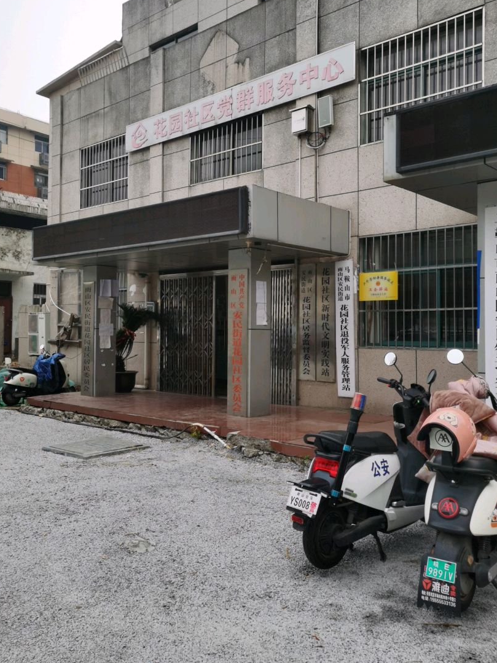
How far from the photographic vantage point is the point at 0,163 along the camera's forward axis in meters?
33.9

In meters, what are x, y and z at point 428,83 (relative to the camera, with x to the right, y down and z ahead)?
(2.69, -3.70, 9.06)

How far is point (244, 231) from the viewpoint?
7.96 m

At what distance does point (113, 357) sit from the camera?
475 inches

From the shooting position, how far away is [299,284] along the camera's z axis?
1038 cm

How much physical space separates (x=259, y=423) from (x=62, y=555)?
186 inches

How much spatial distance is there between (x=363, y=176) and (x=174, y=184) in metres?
4.55

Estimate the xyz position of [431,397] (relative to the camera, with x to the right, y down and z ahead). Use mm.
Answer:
(1146, 411, 3852)

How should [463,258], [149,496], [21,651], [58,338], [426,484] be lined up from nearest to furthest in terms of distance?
[21,651]
[426,484]
[149,496]
[463,258]
[58,338]

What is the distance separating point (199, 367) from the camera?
12.1 m

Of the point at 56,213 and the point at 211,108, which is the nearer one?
the point at 211,108

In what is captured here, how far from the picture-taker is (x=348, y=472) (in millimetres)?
3920

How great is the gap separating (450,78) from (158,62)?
670 cm

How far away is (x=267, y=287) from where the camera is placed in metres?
9.34

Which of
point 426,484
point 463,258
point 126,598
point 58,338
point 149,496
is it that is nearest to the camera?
point 126,598

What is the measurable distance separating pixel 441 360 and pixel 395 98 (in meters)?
4.11

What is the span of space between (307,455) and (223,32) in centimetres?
875

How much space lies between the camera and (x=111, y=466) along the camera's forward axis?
674 centimetres

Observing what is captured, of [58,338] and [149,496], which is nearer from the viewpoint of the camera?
[149,496]

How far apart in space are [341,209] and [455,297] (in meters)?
2.34

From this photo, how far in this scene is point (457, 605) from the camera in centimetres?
312

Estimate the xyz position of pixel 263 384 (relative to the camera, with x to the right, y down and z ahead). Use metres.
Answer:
(0.23, 0.80, 9.23)

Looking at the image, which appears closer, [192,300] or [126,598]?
[126,598]
